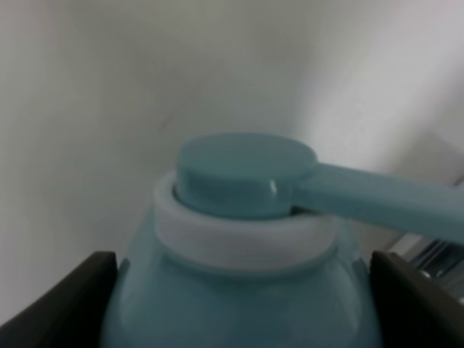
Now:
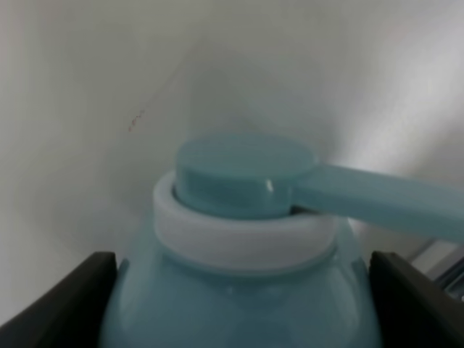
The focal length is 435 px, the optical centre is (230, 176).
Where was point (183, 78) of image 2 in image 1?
[209, 90]
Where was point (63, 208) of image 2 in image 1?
[100, 200]
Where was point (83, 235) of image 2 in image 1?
[116, 225]
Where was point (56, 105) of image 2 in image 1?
[102, 111]
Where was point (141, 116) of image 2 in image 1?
[172, 121]
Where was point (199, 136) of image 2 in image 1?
[219, 139]
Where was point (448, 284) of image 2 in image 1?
[428, 268]
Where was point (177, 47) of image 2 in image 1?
[205, 65]
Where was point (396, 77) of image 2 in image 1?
[382, 91]
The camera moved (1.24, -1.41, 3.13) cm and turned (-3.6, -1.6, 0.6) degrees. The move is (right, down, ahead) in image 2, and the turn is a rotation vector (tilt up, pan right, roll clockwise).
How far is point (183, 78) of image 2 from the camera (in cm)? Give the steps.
Match in image 1: (209, 90)
Lens distortion: small
Without the rotation = (209, 90) rotated by (3.6, 1.6, -0.6) degrees = (220, 61)
Parallax in x = 220 − 183 = 37 px
Pixels from centre = 220 − 230 = -10 px
Depth = (focal length × move right − pixels from centre × move ahead) / parallax = (435 × 1.24 − (-10) × 3.13) / 37 = (539.4 − (-31.3)) / 37 = 570.7 / 37 = 15.4 cm
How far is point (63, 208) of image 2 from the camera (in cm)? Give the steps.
Match in image 1: (100, 200)
Lens distortion: small
Without the rotation = (100, 200) rotated by (3.6, 1.6, -0.6) degrees = (113, 174)
Parallax in x = 113 − 63 = 50 px
Pixels from centre = 113 − 230 = -117 px
Depth = (focal length × move right − pixels from centre × move ahead) / parallax = (435 × 1.24 − (-117) × 3.13) / 50 = (539.4 − (-366.21)) / 50 = 905.61 / 50 = 18.1 cm
